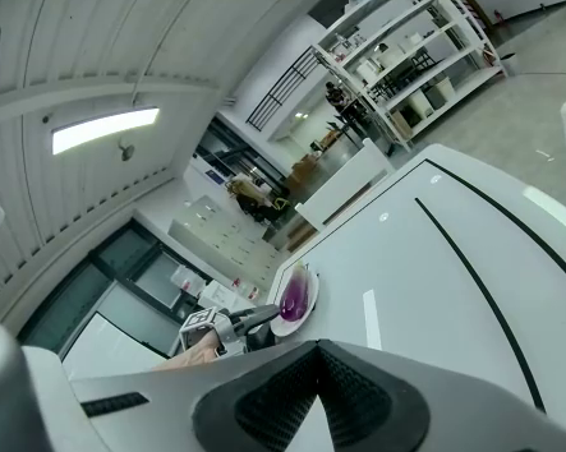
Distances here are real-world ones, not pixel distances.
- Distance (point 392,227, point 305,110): 4.7 meters.
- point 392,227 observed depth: 0.3 meters.
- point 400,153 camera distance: 2.1 meters.
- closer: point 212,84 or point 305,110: Point 212,84.
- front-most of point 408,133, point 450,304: Point 450,304.
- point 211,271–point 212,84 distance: 2.5 meters.
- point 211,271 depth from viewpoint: 2.7 meters.
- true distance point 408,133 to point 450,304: 2.4 meters.
